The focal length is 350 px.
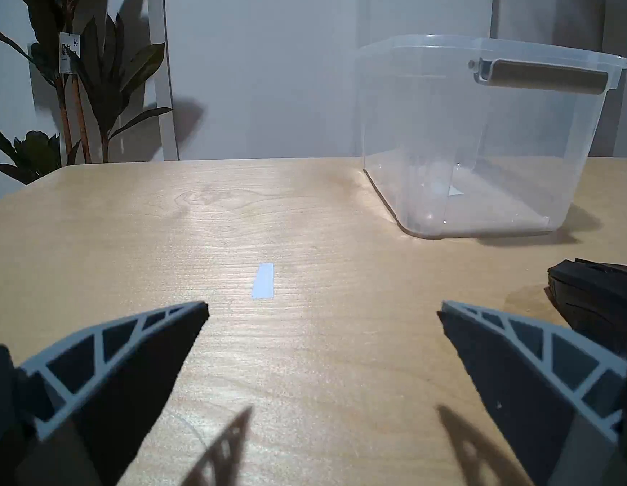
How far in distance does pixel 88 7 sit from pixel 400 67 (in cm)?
136.4

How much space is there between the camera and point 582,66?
0.217 metres

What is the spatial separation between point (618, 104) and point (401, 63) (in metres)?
1.891

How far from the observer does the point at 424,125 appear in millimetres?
254

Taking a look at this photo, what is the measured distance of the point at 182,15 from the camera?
1.269m

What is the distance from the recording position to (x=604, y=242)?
0.940ft

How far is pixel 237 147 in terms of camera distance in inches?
59.89

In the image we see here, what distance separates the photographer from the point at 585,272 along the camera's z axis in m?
0.195

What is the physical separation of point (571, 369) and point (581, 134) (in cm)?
28.1

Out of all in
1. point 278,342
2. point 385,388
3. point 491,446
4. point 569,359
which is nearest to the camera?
point 569,359

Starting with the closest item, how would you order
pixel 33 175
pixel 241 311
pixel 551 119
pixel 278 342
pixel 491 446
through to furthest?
pixel 491 446 → pixel 278 342 → pixel 241 311 → pixel 551 119 → pixel 33 175

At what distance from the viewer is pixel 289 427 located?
0.150 m

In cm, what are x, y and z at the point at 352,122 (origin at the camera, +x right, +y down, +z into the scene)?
(16.9, -53.0, 149.8)

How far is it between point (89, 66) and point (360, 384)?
50.92 inches

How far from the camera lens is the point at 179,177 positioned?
1.575 ft

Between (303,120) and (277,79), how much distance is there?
20.4 cm

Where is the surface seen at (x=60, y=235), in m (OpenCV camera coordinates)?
(-0.243, -0.005, 0.320)

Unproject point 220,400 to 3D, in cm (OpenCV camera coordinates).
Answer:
(-4.3, 7.3, 16.2)

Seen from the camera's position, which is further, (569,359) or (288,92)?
(288,92)

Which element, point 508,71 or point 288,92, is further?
point 288,92

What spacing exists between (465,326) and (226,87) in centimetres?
152.6

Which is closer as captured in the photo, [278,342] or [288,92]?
[278,342]

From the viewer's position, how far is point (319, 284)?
0.806 ft
